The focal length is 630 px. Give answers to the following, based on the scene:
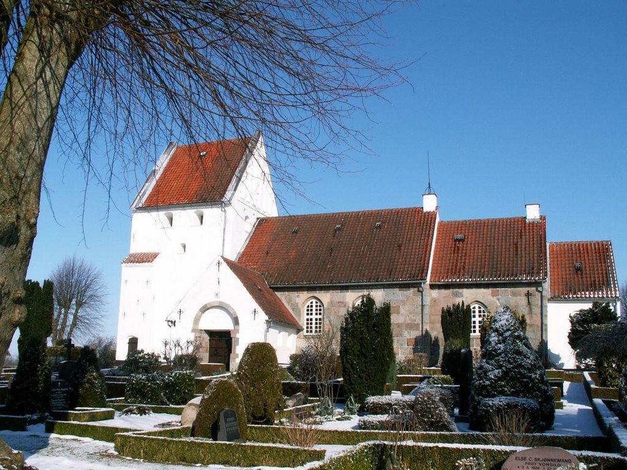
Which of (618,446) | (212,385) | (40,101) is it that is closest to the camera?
(40,101)

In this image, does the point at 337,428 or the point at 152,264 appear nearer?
the point at 337,428

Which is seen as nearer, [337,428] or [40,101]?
[40,101]

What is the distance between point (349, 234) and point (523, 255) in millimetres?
7780

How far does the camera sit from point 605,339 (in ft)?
43.5

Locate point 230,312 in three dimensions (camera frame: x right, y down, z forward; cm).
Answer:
(-327, 305, 2467)

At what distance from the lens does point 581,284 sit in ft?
85.2

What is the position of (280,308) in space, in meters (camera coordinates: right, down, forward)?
(-1.39, 3.07, 26.05)

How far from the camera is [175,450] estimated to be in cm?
930

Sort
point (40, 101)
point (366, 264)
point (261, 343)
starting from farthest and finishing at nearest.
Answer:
point (366, 264) > point (261, 343) > point (40, 101)

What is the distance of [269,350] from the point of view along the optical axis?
12898mm

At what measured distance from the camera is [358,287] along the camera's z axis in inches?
1027

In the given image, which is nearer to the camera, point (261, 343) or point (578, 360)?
point (261, 343)

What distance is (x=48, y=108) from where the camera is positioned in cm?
525

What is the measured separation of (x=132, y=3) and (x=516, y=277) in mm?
21226

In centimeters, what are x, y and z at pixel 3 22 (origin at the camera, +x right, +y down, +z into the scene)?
(-269, -185, 544)

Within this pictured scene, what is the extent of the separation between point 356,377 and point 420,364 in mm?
8075

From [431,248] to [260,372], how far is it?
1533cm

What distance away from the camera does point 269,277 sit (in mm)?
27656

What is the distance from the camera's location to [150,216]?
1166 inches

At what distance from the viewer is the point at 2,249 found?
497cm

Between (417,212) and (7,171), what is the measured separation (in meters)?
25.0

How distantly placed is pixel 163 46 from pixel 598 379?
16.7 meters
